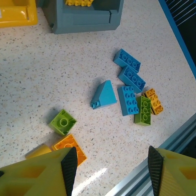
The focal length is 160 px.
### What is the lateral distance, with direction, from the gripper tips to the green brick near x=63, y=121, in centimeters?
Roughly 8.0 cm to the left.

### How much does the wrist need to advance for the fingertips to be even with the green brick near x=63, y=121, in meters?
0.142 m.

